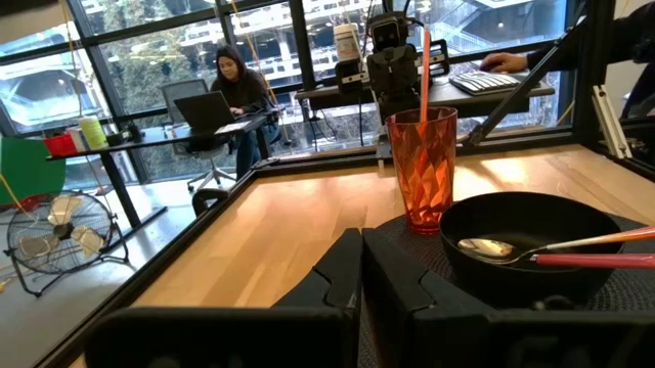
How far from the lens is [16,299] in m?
2.004

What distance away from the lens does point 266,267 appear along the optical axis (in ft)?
1.432

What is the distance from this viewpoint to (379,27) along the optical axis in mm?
552

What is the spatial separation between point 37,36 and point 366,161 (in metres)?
4.263

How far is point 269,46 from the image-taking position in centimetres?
326.7

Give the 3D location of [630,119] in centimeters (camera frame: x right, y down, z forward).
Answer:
(64.3, -14.6, 70.1)

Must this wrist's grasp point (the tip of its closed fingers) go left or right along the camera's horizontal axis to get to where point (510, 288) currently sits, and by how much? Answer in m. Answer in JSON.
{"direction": "right", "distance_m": 0.139}

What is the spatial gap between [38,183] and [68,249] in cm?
117.2

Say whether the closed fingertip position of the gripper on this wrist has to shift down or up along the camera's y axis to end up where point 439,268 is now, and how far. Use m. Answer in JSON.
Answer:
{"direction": "down", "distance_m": 0.072}

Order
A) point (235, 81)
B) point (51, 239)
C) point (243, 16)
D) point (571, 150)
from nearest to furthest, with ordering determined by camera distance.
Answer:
point (571, 150) < point (51, 239) < point (235, 81) < point (243, 16)

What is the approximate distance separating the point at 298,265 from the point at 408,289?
1.240ft

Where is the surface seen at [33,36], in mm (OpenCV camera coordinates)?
(-3022, -1535, 3336)

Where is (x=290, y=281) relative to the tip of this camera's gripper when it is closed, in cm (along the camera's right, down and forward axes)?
(-5.9, 9.5, 28.9)

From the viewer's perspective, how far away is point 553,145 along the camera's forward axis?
67.8 centimetres

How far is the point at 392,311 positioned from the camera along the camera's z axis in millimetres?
69

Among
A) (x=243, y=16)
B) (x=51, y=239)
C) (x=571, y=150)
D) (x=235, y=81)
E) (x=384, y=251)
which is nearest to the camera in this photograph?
(x=384, y=251)

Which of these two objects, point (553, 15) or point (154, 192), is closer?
point (553, 15)

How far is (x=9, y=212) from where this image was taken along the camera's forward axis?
2.888 m

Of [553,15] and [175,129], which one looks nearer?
[175,129]

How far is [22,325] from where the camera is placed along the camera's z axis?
175.4cm

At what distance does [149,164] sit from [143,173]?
127 mm

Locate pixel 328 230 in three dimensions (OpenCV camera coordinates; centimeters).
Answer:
(-0.4, 6.6, 50.3)

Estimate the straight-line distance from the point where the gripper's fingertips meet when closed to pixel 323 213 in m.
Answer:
0.455

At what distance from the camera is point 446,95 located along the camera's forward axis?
101.0 cm

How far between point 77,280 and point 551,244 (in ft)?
8.605

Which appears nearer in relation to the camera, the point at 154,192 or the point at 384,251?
the point at 384,251

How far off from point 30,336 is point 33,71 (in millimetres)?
3117
